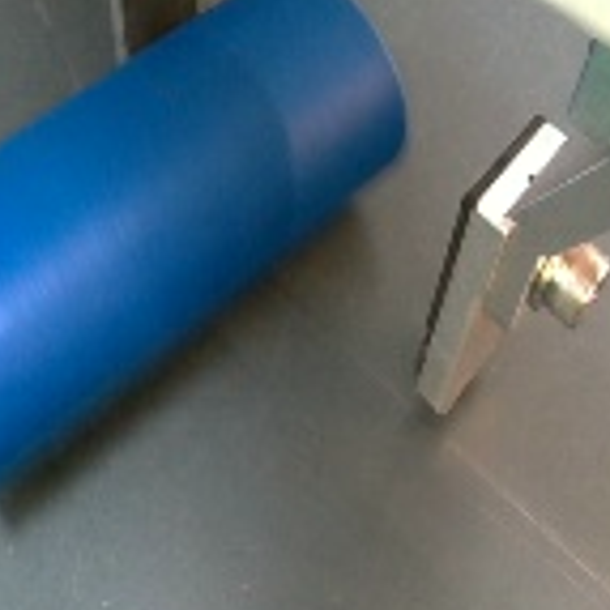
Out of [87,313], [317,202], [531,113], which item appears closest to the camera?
[87,313]

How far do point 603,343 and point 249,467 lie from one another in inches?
3.06

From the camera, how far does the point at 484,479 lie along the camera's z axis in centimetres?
13.2

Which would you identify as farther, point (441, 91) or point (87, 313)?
point (441, 91)

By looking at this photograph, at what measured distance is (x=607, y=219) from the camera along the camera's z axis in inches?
4.20

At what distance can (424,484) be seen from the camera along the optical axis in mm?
131

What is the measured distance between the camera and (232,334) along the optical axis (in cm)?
14.5

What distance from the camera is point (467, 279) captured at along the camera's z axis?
123 millimetres

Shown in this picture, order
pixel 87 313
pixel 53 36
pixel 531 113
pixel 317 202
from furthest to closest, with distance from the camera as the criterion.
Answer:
pixel 531 113
pixel 53 36
pixel 317 202
pixel 87 313

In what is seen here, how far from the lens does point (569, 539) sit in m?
0.127

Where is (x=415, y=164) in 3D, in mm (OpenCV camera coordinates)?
(27, -26, 170)

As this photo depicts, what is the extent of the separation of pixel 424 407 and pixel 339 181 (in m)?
0.039

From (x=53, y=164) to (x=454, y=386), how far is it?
0.084 m

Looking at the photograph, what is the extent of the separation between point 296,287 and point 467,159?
0.171ft

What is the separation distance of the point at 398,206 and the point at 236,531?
0.072m

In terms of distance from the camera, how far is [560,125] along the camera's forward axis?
0.177 metres

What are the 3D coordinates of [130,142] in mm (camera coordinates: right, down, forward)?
(-31, -22, 117)

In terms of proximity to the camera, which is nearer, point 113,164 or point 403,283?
point 113,164

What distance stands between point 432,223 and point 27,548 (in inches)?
4.08

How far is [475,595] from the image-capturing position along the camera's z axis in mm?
121

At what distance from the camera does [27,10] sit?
0.154m

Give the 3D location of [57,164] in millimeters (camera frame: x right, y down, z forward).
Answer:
(-43, -18, 113)
